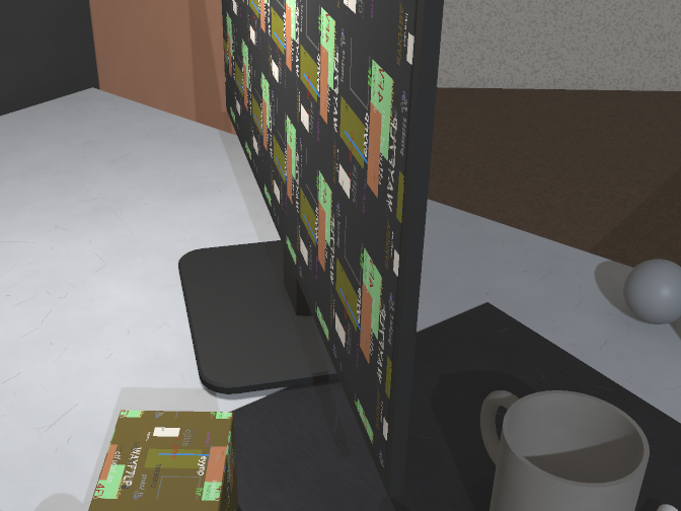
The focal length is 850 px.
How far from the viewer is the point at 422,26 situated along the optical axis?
33.8 centimetres

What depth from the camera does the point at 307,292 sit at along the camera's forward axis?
62.1 centimetres

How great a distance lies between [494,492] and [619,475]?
3.08 inches

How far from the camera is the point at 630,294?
742mm

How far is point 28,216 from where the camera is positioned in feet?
2.98

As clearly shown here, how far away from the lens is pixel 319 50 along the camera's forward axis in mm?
505

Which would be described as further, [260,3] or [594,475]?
[260,3]

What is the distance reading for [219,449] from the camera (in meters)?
0.49

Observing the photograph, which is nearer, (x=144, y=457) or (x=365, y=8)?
(x=365, y=8)

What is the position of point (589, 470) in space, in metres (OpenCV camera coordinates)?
(0.159, 0.138, 0.551)

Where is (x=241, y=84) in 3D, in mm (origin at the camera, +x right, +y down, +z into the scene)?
(-97, -167, 833)

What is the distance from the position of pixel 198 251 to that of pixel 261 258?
0.06m

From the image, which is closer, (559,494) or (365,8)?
(365,8)

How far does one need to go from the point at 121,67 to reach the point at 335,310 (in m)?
1.32

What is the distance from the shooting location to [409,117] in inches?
14.31

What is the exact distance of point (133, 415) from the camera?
513 millimetres

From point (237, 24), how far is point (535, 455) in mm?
492
